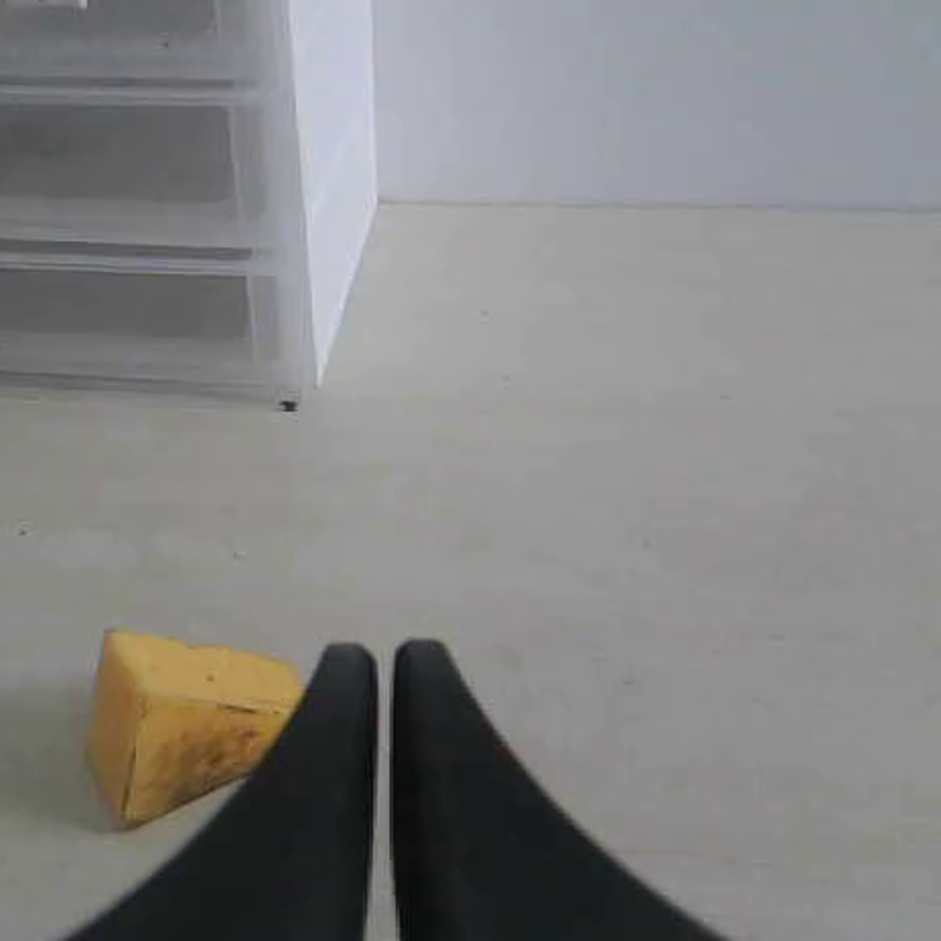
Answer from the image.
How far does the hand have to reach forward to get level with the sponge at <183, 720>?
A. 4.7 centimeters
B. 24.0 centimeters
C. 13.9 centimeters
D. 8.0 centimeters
C
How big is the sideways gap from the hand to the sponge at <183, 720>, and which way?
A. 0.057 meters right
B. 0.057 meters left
B
